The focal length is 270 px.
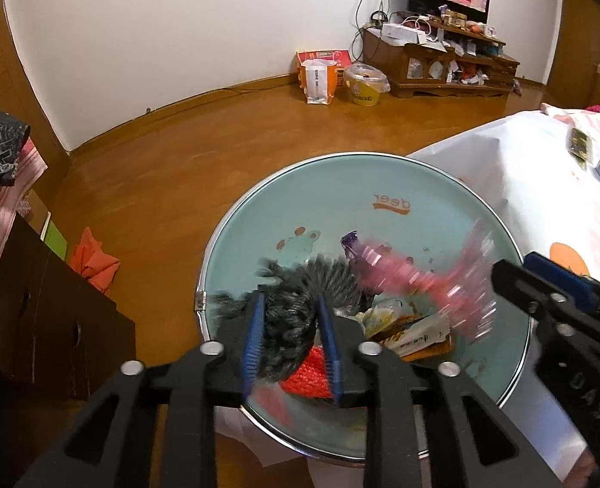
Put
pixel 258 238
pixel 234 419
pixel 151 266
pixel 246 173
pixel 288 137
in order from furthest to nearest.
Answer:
1. pixel 288 137
2. pixel 246 173
3. pixel 151 266
4. pixel 234 419
5. pixel 258 238

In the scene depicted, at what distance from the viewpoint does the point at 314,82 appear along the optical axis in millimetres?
1352

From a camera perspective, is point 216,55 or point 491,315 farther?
point 216,55

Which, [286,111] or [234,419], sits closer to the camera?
[234,419]

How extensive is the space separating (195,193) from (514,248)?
1.155 meters

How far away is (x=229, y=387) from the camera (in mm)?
65

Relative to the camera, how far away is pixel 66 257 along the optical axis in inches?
36.17

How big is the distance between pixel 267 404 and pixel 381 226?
19.8cm

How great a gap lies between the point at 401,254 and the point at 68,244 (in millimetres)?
1446

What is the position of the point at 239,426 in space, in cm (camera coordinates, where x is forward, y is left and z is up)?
(29.1, 7.9, -24.8)

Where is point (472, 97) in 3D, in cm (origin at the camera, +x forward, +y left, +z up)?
(159.5, -144.7, 117.7)

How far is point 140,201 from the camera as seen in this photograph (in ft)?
3.573

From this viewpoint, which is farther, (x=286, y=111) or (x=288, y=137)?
(x=286, y=111)

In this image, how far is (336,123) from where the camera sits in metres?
1.335

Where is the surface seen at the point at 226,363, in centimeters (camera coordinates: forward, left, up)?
(7.4, 2.2, -3.7)

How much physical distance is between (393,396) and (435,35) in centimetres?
201.6

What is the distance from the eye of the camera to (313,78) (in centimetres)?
133.3

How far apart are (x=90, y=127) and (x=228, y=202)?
4.897ft

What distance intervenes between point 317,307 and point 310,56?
183.6 cm

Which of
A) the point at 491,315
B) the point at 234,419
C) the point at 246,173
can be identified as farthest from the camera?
the point at 246,173

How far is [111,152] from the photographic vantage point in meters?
1.388

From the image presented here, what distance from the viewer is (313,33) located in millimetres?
1402

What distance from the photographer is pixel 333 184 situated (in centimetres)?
23.1
